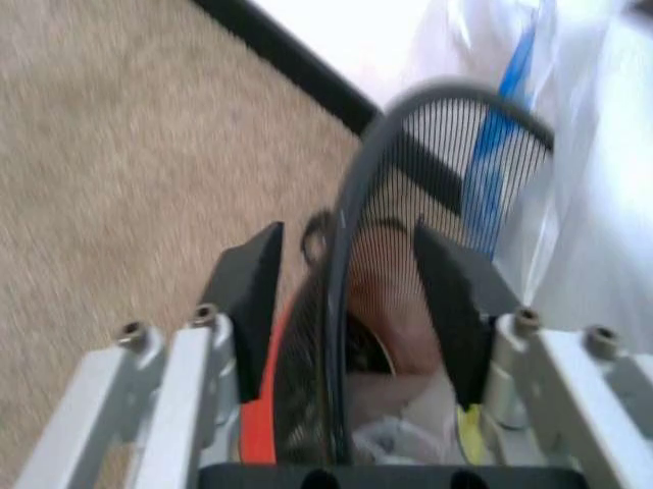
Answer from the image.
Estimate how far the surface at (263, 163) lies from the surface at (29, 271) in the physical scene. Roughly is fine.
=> 0.24 m
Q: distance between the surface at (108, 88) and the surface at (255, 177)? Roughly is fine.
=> 0.17 m
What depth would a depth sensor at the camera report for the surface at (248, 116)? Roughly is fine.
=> 0.43 m
